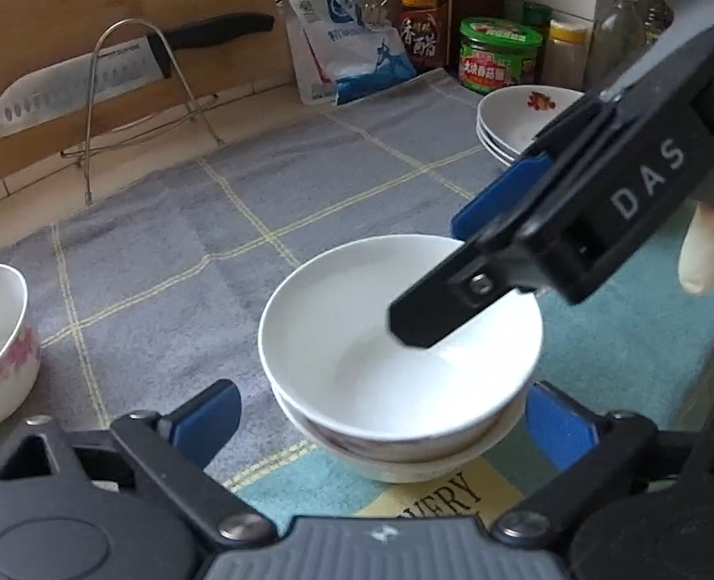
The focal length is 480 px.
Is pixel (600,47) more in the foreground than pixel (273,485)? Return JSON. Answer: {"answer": false}
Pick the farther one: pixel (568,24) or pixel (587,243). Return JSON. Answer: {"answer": "pixel (568,24)"}
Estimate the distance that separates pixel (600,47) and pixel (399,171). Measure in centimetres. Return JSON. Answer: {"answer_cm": 31.7}
